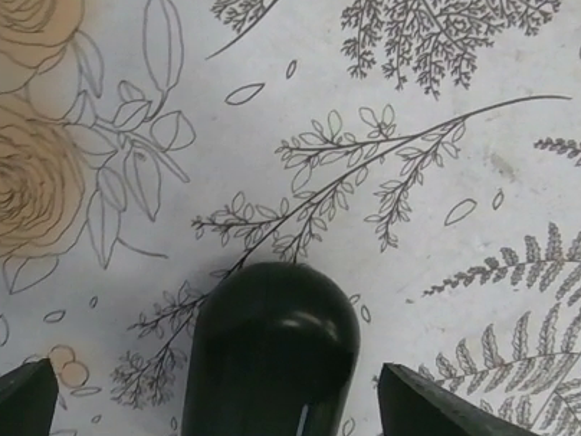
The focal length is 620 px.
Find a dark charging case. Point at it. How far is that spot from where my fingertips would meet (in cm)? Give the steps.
Where the fingertips would meet: pixel (213, 379), depth ≈ 14.9 cm
Dark charging case: pixel (269, 382), depth ≈ 14.2 cm
Forward = object depth - fingertip depth = 14.2 - 14.9 = -0.7 cm
Right of the fingertips ≈ 1.3 cm
Down from the fingertips ≈ 0.0 cm
Distance = sqrt(forward^2 + right^2 + down^2) = sqrt((-0.7)^2 + 1.3^2 + 0.0^2) = 1.5 cm
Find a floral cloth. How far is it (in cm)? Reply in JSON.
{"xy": [545, 123], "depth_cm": 14.0}
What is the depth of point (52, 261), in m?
0.15
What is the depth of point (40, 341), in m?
0.16
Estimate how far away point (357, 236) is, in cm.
15.1
